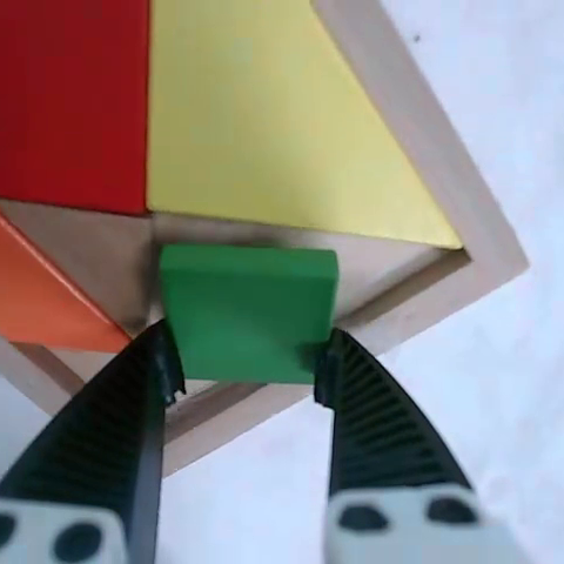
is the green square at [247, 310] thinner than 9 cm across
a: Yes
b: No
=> a
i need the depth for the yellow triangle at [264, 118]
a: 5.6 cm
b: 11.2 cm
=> b
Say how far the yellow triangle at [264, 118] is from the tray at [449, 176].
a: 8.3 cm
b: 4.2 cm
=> b
